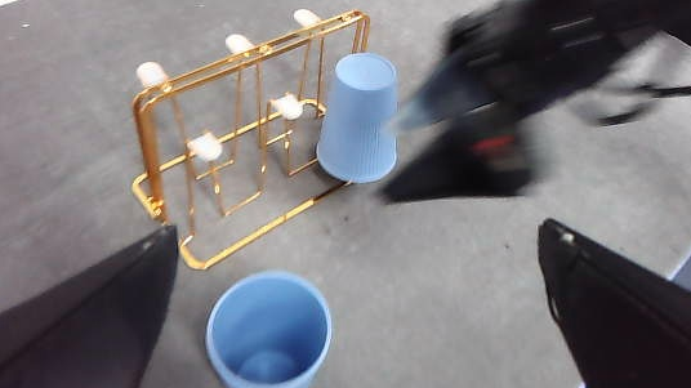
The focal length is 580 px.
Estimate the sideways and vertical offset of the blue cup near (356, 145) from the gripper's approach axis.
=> left: 0.2 cm, down: 14.0 cm
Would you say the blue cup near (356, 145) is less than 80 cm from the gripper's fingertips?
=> yes
